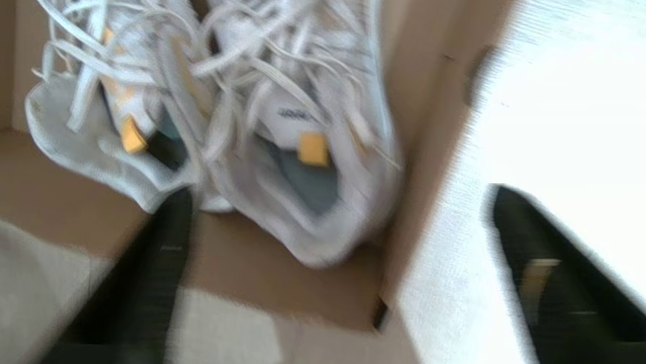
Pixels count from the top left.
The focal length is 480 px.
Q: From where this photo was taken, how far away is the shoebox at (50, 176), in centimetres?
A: Roughly 31.4 centimetres
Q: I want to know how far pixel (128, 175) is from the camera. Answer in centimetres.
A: Roughly 27.2 centimetres
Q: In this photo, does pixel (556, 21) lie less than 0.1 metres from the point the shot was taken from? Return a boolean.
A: False
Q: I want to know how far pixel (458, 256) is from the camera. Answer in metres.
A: Roughly 0.384 metres
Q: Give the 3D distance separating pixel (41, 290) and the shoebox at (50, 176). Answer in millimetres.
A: Roughly 199 millimetres
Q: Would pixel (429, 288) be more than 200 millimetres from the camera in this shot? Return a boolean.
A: True
